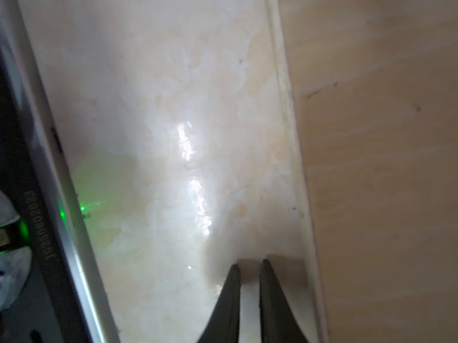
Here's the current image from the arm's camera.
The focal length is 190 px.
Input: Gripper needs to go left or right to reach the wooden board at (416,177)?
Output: That's right.
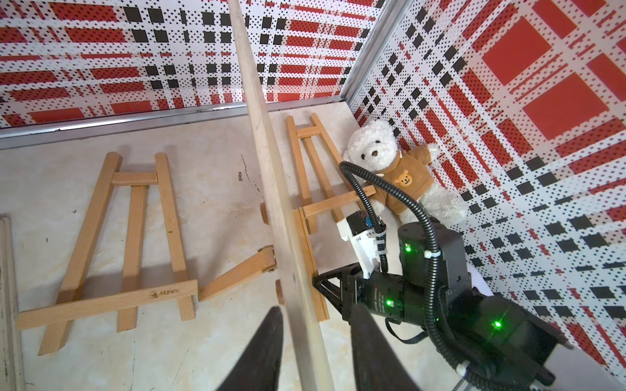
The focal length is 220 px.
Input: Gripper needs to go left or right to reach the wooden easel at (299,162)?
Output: That's left.
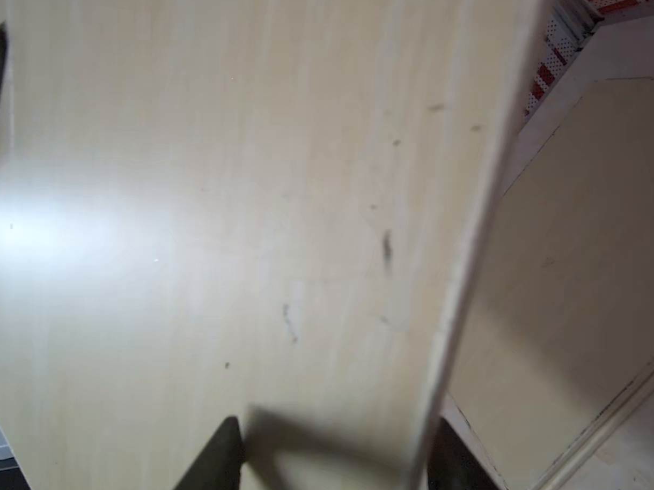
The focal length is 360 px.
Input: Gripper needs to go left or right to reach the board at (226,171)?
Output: That's left.
